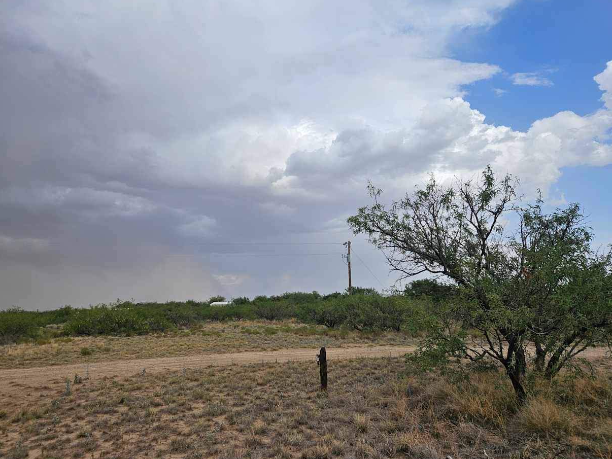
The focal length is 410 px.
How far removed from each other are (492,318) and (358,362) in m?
8.16

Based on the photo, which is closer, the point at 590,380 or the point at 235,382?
the point at 590,380

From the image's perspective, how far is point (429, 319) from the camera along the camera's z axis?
937cm

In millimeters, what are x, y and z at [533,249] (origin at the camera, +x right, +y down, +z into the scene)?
(5622, 507, 10327)

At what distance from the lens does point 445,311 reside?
9379 millimetres

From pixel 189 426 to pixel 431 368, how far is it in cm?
557

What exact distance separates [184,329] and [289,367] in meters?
20.2

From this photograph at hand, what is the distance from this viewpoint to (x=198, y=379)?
13323mm

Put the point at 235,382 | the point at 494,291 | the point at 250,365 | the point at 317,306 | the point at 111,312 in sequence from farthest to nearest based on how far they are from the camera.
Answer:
the point at 317,306
the point at 111,312
the point at 250,365
the point at 235,382
the point at 494,291

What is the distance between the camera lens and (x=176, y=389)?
12.0 m

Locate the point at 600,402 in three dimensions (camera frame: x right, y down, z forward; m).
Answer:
(6.24, 3.67, 8.85)

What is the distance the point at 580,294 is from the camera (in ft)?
28.4

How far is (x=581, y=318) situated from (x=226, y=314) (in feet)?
126

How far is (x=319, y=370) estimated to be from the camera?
14.2 meters

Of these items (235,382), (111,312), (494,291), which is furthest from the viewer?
(111,312)

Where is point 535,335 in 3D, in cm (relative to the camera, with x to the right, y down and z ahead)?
(465, 215, 844)

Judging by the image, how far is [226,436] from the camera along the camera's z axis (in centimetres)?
807

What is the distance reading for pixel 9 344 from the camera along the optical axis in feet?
83.2

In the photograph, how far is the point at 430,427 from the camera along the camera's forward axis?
7993 mm

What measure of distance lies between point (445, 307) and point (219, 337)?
19.8 metres

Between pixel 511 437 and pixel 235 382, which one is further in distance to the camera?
pixel 235 382

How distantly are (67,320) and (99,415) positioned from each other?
113 feet

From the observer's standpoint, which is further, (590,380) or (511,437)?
(590,380)
